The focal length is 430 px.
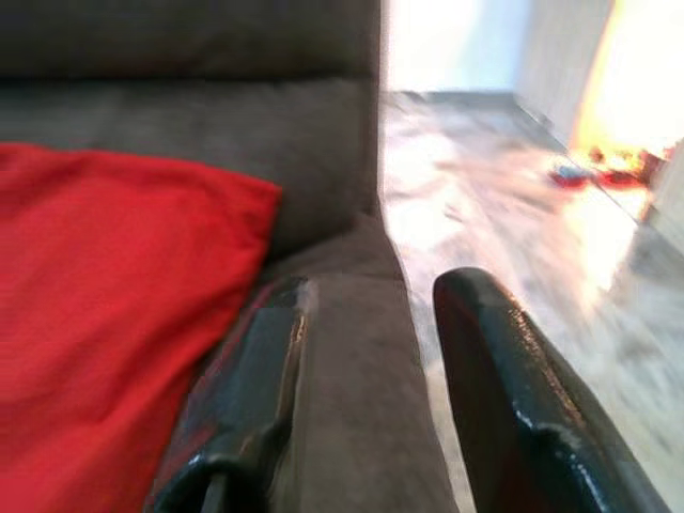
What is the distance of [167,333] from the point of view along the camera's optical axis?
0.342 meters

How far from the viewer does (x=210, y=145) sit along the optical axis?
1.433 feet

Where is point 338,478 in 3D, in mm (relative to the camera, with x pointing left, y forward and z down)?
(2, 268, 142)

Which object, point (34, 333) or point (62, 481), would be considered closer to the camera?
point (62, 481)

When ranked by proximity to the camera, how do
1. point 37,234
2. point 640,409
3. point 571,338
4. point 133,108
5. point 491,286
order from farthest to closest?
point 571,338 → point 640,409 → point 133,108 → point 37,234 → point 491,286

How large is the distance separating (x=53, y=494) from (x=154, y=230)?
214 millimetres

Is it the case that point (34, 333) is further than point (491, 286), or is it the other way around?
point (34, 333)

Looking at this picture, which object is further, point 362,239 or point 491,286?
point 362,239

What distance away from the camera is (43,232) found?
386 mm

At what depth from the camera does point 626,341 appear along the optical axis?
3.687 ft

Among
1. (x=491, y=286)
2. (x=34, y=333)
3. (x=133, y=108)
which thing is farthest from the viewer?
(x=133, y=108)

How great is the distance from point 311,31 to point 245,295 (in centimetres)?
26.9

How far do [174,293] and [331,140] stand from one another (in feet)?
0.732

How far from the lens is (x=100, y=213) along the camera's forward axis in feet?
1.303

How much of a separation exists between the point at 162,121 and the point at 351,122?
195mm

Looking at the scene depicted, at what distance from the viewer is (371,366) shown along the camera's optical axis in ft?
1.137

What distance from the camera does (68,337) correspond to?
31.7 cm

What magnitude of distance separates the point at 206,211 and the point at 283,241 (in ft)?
0.315

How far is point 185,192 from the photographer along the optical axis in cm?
42.5

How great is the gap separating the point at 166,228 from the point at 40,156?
163 mm

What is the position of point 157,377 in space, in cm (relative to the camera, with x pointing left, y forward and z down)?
(13.8, 32.2, 9.4)

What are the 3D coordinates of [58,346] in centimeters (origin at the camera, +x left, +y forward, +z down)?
(20.6, 31.1, 6.9)

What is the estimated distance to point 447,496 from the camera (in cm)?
28.3
